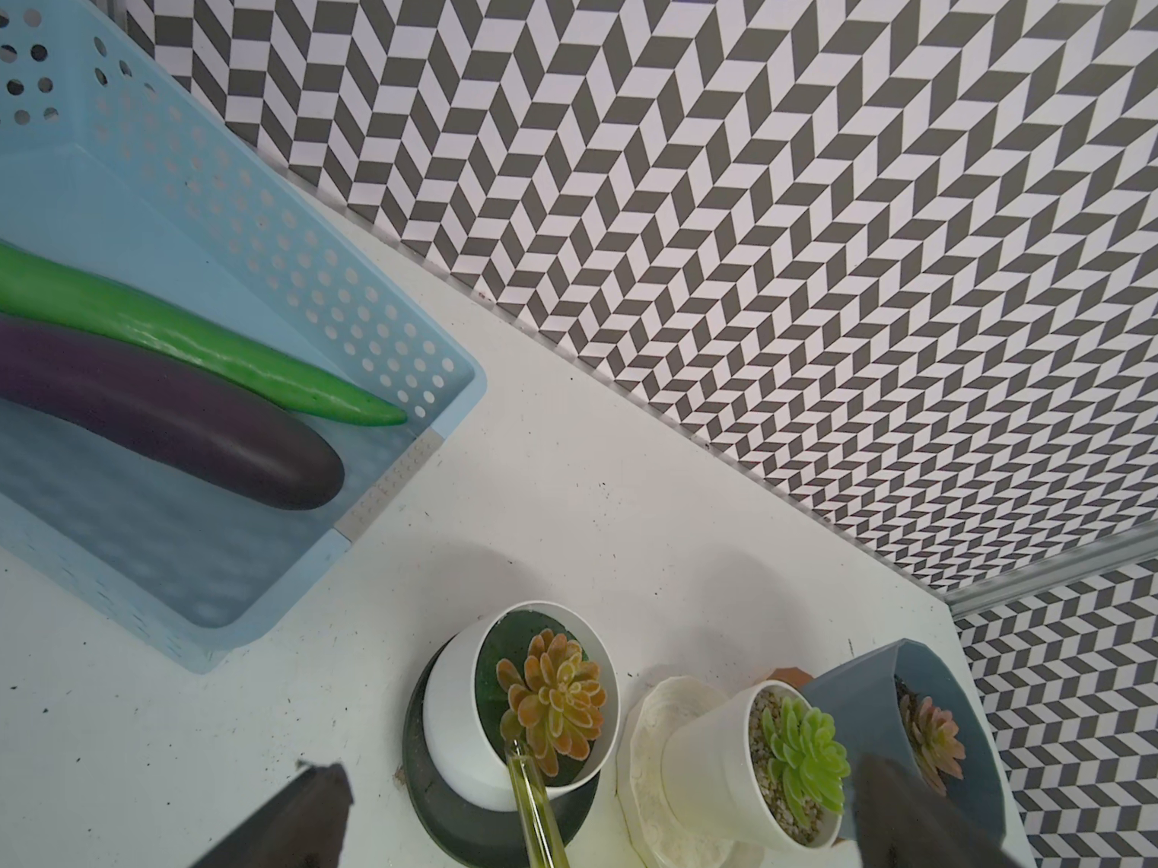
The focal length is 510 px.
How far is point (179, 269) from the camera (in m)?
0.344
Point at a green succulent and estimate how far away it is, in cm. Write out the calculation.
Location: (806, 768)
Edge pixels: (768, 766), (842, 746)
Apparent size = sqrt((842 - 768)**2 + (766 - 746)**2) = 77 px
True size ~ 4.9 cm
Depth = focal length * true size / apparent size = 510 * 4.9 / 77 = 32.5 cm
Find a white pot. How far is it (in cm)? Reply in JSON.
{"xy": [710, 784], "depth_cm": 32.8}
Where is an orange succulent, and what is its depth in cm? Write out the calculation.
Location: (557, 698)
Edge pixels: (511, 739), (594, 662)
Apparent size = sqrt((594 - 511)**2 + (739 - 662)**2) = 113 px
True size ~ 5.8 cm
Depth = focal length * true size / apparent size = 510 * 5.8 / 113 = 26.2 cm
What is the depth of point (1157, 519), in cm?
70.8
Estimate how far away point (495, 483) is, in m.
0.416
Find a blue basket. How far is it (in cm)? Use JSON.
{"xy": [35, 131], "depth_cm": 31.9}
